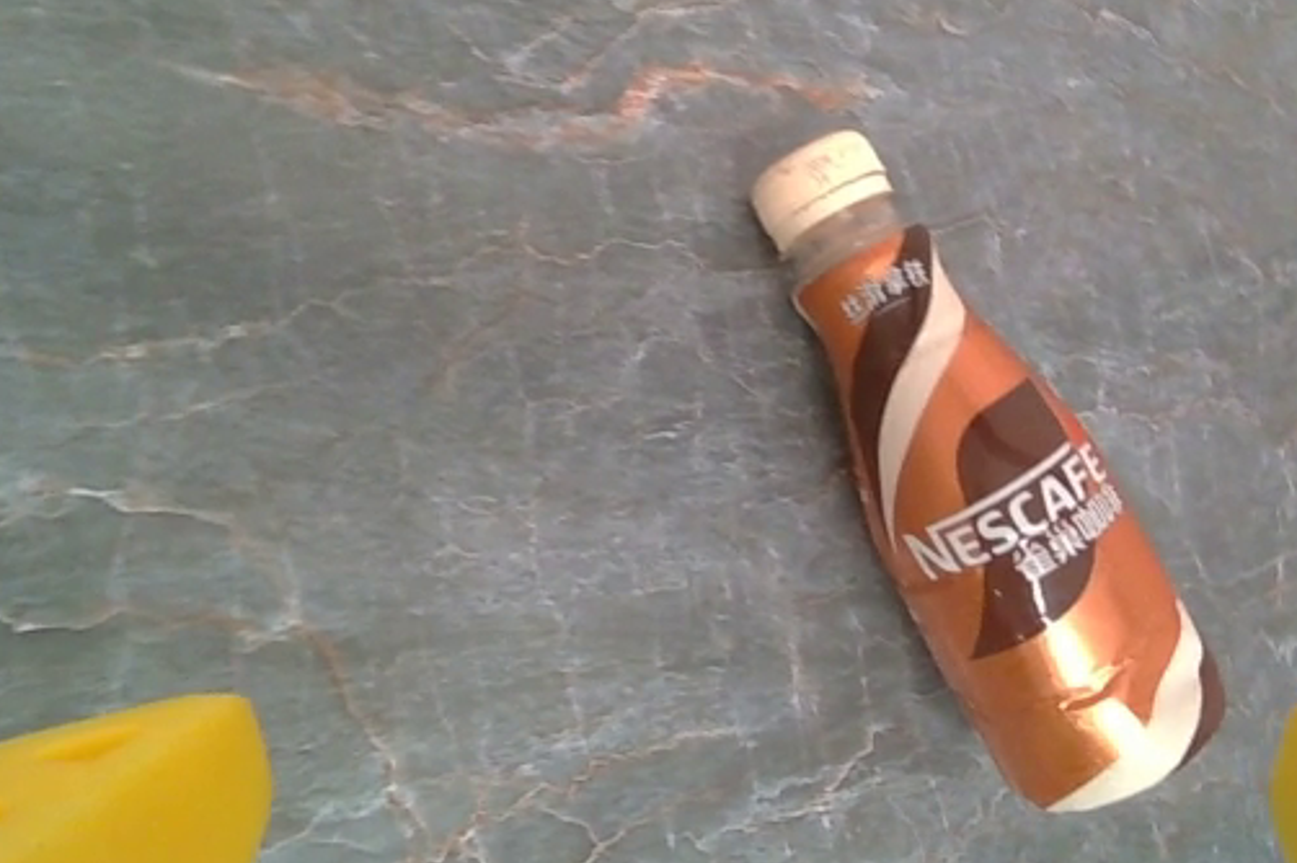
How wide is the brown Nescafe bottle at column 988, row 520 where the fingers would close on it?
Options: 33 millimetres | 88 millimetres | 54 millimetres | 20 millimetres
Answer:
54 millimetres
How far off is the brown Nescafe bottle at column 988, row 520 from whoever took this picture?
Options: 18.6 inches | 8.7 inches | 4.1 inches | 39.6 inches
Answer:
8.7 inches
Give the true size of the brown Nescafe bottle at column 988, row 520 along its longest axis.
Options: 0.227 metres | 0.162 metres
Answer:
0.162 metres
